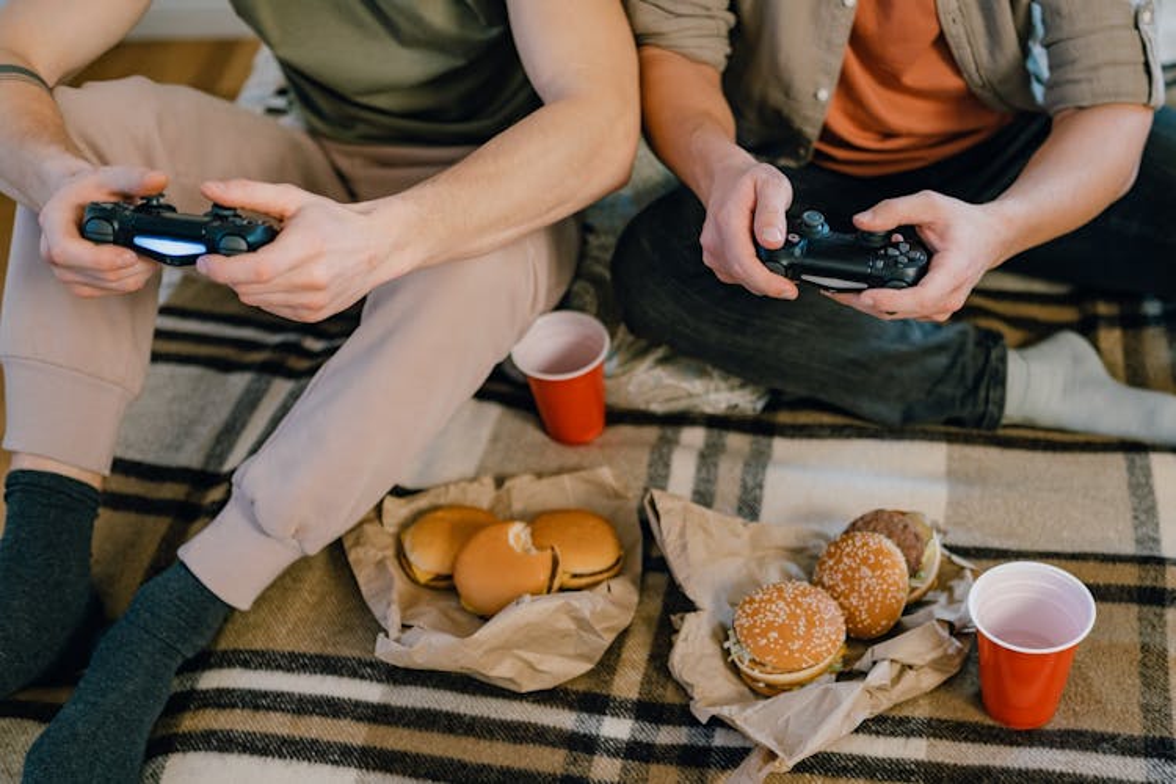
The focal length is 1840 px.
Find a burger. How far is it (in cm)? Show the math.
Location: (786, 637)
Edge pixels: (734, 664), (839, 607)
Size in the image = sqrt((839 - 734)**2 + (664 - 607)**2) = 119 px
Real size ~ 9.6 cm
Depth = focal length * real size / size in the image = 1840 * 9.6 / 119 = 148.4 cm
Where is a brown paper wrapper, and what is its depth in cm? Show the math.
Location: (817, 703)
Edge pixels: (654, 537), (921, 693)
Size in the image = sqrt((921 - 654)**2 + (693 - 537)**2) = 309 px
Real size ~ 25.6 cm
Depth = focal length * real size / size in the image = 1840 * 25.6 / 309 = 152.4 cm
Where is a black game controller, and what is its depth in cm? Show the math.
Location: (173, 229)
Edge pixels: (82, 221), (276, 235)
Size in the image = sqrt((276 - 82)**2 + (235 - 221)**2) = 195 px
Real size ~ 15.0 cm
Depth = focal length * real size / size in the image = 1840 * 15.0 / 195 = 141.5 cm
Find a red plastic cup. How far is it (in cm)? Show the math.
Location: (1027, 638)
Edge pixels: (1016, 728), (1035, 563)
Size in the image = sqrt((1035 - 1016)**2 + (728 - 563)**2) = 166 px
Real size ~ 13.1 cm
Depth = focal length * real size / size in the image = 1840 * 13.1 / 166 = 145.2 cm
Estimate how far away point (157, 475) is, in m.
1.830
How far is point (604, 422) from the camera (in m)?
1.804
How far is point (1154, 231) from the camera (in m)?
1.720
